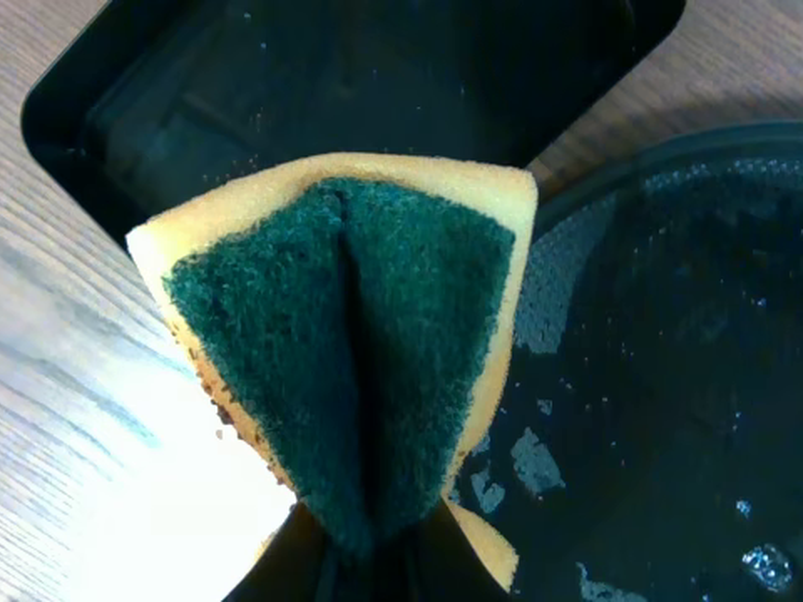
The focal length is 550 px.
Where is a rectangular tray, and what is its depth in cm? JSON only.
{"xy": [199, 91], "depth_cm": 29.0}
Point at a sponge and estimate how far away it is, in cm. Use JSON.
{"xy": [333, 270], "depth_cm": 6.9}
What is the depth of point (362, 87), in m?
0.286
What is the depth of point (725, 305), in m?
0.286
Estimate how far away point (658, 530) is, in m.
0.304
